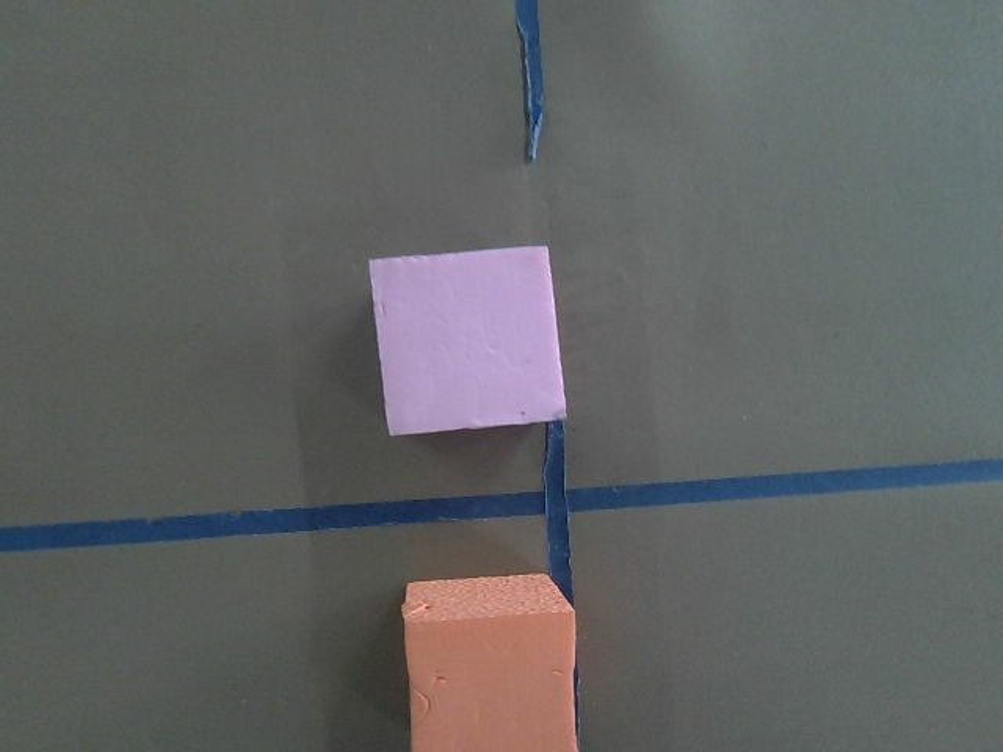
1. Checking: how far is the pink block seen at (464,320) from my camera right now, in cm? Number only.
24.9
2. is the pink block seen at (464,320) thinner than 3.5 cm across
no
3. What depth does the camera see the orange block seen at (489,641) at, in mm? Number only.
246
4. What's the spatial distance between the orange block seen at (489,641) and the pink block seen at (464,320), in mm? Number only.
109
